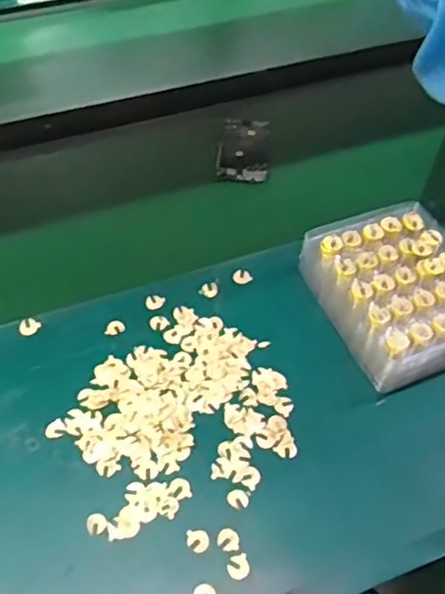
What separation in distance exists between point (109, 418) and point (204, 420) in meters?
0.09

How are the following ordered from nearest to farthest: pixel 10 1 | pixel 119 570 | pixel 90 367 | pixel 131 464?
pixel 119 570, pixel 131 464, pixel 90 367, pixel 10 1

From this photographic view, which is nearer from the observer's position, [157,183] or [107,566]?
[107,566]

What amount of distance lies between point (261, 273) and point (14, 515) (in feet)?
1.15

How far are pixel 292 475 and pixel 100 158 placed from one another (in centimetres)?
59.6

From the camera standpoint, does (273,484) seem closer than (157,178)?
Yes

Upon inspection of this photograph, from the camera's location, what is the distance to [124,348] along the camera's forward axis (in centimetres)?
61.9

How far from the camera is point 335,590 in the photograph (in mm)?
497

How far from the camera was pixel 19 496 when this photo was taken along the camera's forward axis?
0.53 m

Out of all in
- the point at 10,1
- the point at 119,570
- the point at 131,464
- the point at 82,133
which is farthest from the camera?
the point at 10,1

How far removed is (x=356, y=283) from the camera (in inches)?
23.84

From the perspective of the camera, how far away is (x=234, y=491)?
0.53m

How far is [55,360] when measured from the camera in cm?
61.0

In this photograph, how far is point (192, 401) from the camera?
23.04 inches

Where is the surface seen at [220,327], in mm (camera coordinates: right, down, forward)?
(-1, 32, 635)

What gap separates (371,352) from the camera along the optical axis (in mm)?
584

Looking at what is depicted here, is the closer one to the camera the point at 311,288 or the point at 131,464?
the point at 131,464

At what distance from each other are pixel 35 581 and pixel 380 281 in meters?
0.41

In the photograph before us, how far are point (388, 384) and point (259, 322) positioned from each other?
5.69 inches

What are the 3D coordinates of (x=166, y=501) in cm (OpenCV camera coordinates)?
(-4.8, 17.6, 52.6)

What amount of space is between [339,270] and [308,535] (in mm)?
254

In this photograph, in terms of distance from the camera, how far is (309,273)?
653 millimetres

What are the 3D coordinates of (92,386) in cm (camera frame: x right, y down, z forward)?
(-12.6, 8.7, 59.1)
